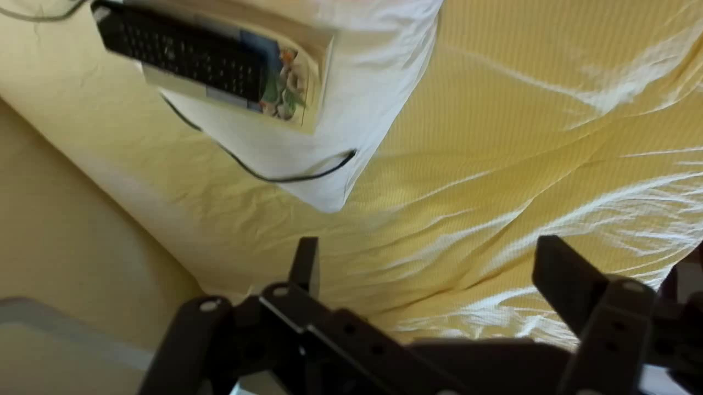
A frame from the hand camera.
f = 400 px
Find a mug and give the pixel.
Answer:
I'd need a view that shows the mug, and this one doesn't.
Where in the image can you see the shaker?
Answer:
I don't see a shaker.
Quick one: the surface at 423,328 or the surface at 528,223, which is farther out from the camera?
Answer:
The surface at 423,328.
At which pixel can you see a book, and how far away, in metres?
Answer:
307,104, 0.441 m
